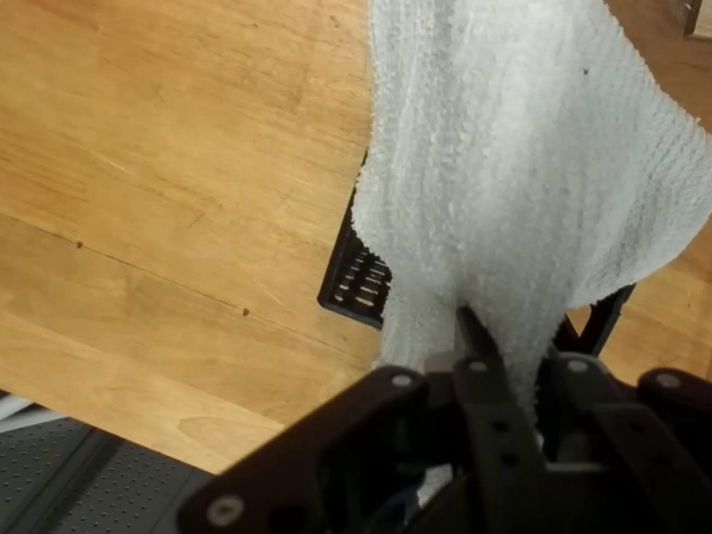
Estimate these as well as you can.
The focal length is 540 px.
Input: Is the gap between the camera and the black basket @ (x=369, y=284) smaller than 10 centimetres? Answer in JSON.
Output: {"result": false}
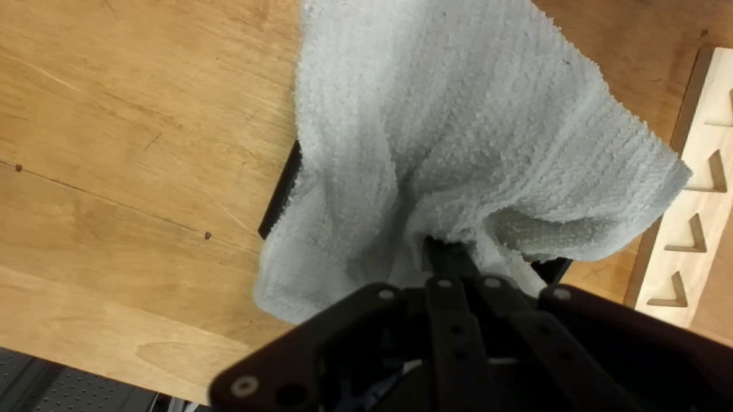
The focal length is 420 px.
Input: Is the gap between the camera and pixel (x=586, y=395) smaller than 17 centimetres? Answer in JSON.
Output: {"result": true}
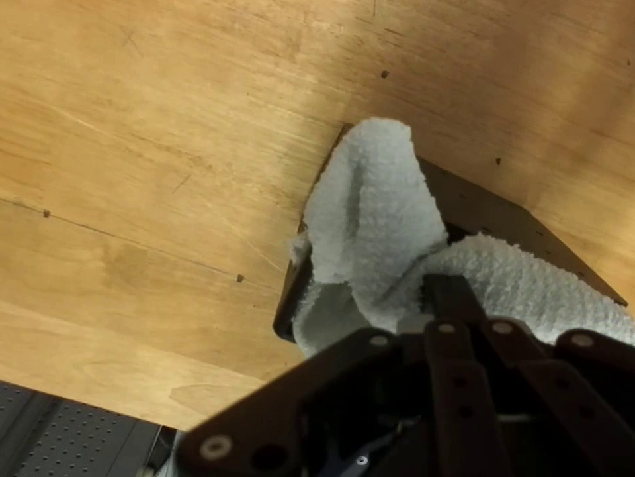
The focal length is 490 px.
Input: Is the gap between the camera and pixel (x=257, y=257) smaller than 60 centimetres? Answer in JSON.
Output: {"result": true}
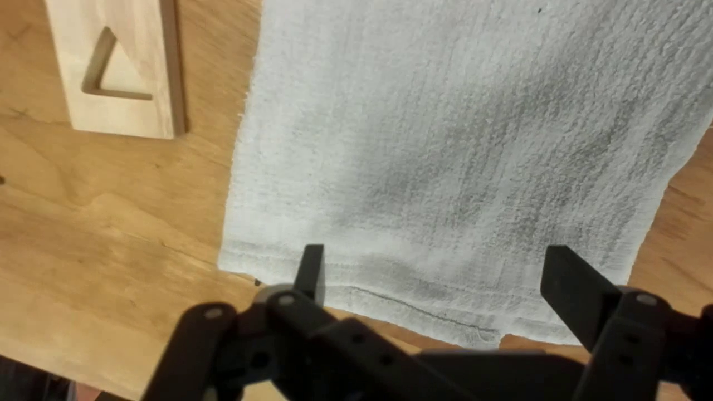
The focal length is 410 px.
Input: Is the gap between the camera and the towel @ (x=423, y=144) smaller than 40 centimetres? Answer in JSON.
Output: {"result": true}
